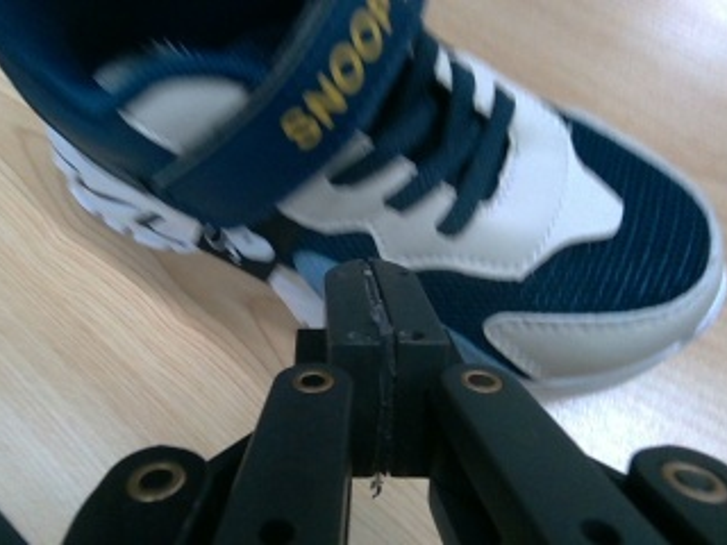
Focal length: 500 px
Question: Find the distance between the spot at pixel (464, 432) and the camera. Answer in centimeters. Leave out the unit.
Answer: 6.4

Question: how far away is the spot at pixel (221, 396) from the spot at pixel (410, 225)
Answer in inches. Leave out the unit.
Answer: 3.4

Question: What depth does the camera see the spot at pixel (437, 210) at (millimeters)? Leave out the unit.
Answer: 136

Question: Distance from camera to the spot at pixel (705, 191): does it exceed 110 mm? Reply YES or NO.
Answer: YES.

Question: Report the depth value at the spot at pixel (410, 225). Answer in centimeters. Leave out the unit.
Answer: 13.7

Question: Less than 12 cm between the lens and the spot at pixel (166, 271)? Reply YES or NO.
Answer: NO.

